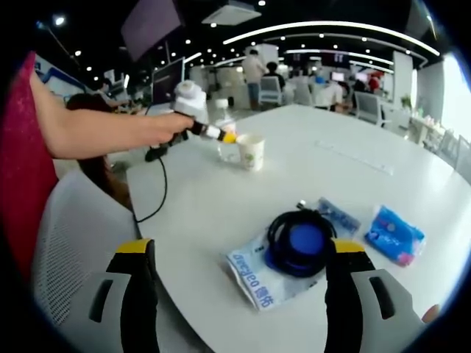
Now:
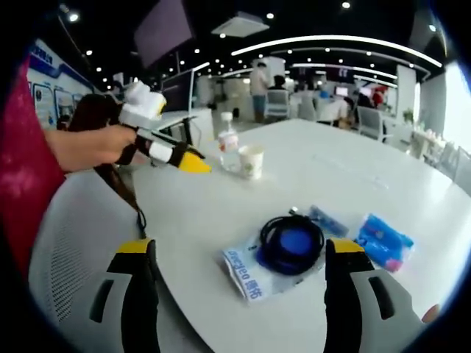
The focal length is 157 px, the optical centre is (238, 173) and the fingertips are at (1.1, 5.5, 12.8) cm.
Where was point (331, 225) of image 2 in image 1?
[342, 219]
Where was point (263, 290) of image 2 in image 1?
[275, 296]
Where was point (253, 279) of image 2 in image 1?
[263, 285]
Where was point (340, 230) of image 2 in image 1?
[351, 224]
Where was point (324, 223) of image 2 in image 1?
[335, 216]
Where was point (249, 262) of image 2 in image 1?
[256, 265]
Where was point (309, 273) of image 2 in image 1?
[322, 275]
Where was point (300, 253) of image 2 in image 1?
[312, 252]
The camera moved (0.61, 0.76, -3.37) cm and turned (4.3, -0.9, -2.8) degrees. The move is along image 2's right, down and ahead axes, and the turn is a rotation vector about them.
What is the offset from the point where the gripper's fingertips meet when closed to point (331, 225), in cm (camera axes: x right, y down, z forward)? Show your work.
Same point in image 1: (342, 219)
Lens distortion: too large to triangulate
Depth by eye ≈ 24.2 cm
Right of the camera ≈ 17.4 cm
Down from the camera ≈ 9.7 cm
From the fingertips = (right, down, depth) − fingertips = (17.4, 9.7, 24.2) − (1.1, 5.5, 12.8) = (16.3, 4.2, 11.4) cm
If I closed now, would that point be between the fingertips? no
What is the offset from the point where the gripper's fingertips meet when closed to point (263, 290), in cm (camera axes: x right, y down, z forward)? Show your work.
Same point in image 1: (275, 296)
Lens distortion: too large to triangulate
Depth by eye ≈ 17.0 cm
Right of the camera ≈ 3.5 cm
Down from the camera ≈ 16.1 cm
From the fingertips = (right, down, depth) − fingertips = (3.5, 16.1, 17.0) − (1.1, 5.5, 12.8) = (2.4, 10.6, 4.2) cm
If I closed now, would that point be between the fingertips? no
